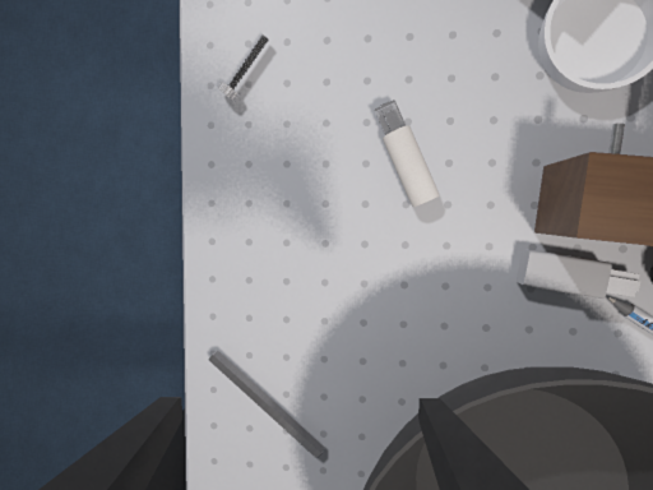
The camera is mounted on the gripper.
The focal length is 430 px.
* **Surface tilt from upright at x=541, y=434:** 90 deg
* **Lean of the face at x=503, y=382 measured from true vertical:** 8 deg
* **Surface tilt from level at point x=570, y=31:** 0 deg
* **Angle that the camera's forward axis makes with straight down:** 8 deg
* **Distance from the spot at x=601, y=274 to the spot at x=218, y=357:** 207 millimeters
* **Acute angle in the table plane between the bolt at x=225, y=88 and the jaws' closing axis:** 52 deg
